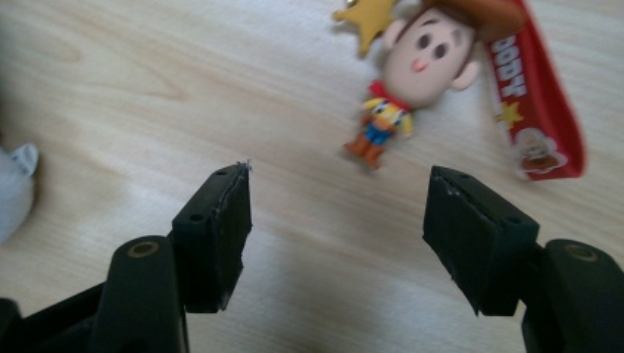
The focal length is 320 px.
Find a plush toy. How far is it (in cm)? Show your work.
Pixel: (18, 162)
Endpoints: (19, 147), (19, 225)
Size in pixels = 225 − 147 = 78 px
True size ≈ 3.2 cm
Distance from the camera = focal length × true size / size in pixels = 320 × 3.2 / 78 = 13.1 cm
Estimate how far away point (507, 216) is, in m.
0.069
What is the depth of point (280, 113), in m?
0.132
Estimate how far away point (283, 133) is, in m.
0.133
